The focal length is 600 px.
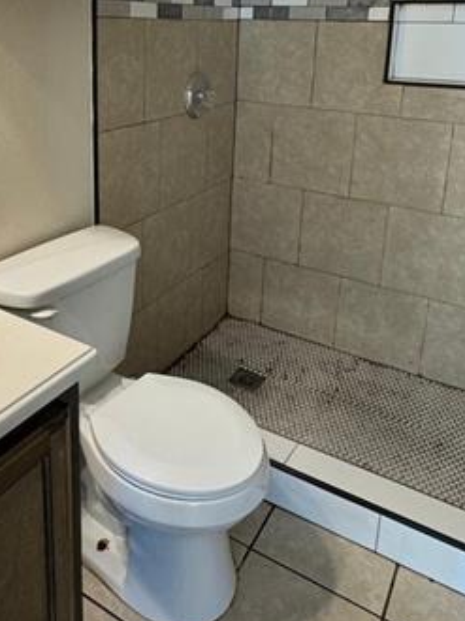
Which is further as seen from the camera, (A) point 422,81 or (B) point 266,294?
(B) point 266,294

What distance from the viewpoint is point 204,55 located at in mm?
1839

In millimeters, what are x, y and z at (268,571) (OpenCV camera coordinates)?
(72, 602, 1689)

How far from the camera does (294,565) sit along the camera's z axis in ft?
5.62

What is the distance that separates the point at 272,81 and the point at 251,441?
4.21ft

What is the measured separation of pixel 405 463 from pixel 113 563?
845 millimetres

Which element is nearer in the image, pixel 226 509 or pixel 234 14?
pixel 226 509

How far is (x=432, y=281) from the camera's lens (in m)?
2.11

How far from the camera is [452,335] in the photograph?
2.15 metres

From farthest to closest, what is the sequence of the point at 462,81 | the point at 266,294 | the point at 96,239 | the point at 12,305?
the point at 266,294 → the point at 462,81 → the point at 96,239 → the point at 12,305

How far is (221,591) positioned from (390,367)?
1046 millimetres

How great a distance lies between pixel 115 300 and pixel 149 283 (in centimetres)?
49

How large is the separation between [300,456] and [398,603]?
39 cm

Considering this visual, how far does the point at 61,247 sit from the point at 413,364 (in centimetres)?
137

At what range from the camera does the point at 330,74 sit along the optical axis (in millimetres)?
1959

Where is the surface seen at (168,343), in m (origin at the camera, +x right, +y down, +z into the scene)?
(-0.23, 0.09, 2.16)

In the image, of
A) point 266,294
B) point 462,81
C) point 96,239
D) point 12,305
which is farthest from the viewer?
point 266,294

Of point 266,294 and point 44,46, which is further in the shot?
point 266,294

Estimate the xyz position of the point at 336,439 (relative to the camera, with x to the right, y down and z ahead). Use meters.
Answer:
(0.29, 0.34, 1.96)

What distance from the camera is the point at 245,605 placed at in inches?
63.1

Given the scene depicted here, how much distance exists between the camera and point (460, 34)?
174 cm

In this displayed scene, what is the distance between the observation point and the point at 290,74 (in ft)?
6.61

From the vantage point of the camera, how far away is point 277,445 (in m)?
1.89
